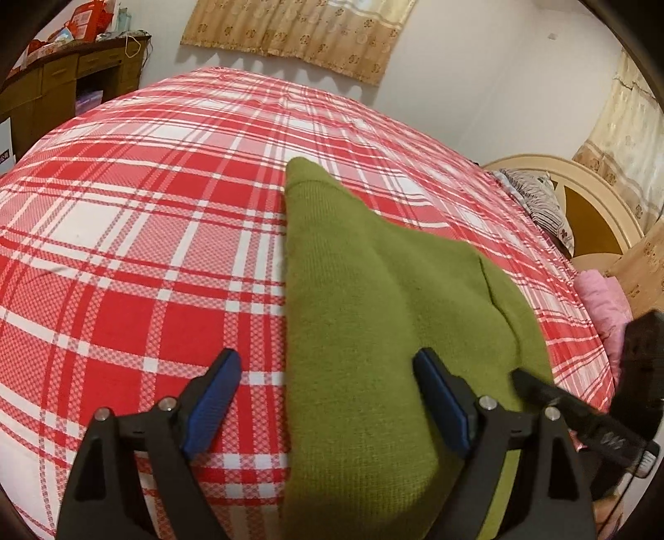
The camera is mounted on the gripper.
If you measured from the camera, would the spot at (359,473) or the spot at (405,288) be closer?
[A] the spot at (405,288)
[B] the spot at (359,473)
=> [B]
Along the viewing direction, how far away is the spot at (450,116)?
[A] 7608 mm
[B] 3518 mm
[C] 1627 mm
[D] 752 mm
=> [C]
Okay, the spot at (355,368) versus the spot at (333,266): which one's closer to the camera?
[A] the spot at (355,368)
[B] the spot at (333,266)
=> [A]
The spot at (175,411): less than 32 mm from camera?
[A] Yes
[B] No
=> [B]
